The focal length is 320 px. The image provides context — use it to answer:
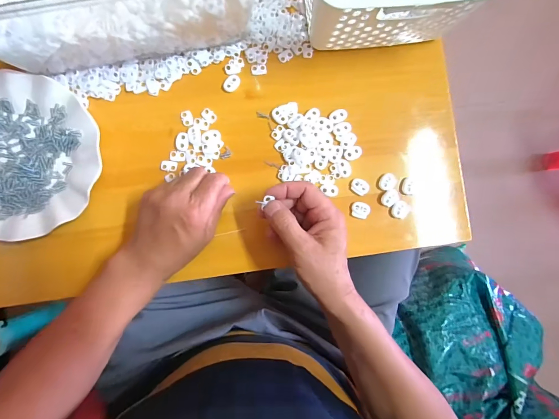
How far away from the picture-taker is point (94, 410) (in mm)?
413

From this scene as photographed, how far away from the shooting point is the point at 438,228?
16.66 inches

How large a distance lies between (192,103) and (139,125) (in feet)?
0.228

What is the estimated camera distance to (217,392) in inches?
12.82

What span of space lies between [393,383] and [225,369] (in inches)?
7.13

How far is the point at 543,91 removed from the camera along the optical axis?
1092mm

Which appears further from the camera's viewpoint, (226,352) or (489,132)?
(489,132)

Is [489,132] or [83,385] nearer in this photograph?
[83,385]

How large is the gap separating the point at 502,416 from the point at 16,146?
0.944m

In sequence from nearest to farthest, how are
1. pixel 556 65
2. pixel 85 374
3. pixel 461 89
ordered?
pixel 85 374 < pixel 556 65 < pixel 461 89

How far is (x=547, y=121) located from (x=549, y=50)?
23.8cm

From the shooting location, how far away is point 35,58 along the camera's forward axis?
0.321 metres

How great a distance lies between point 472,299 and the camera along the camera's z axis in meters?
0.660

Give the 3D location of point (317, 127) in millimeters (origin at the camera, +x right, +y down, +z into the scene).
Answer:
(47, -101, 391)

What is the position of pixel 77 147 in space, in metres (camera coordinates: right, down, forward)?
(-0.232, -0.072, 0.366)

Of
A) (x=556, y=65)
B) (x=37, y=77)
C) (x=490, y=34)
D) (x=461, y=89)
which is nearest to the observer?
(x=37, y=77)

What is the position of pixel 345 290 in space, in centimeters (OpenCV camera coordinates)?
(6.8, 8.4, 33.0)

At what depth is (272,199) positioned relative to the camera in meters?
0.337

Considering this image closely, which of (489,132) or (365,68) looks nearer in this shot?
(365,68)

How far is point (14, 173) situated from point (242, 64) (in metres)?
0.292

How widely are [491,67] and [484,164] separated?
1.362 feet

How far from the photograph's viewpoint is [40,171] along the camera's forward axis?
0.367 m

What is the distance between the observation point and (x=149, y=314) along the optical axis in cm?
43.7
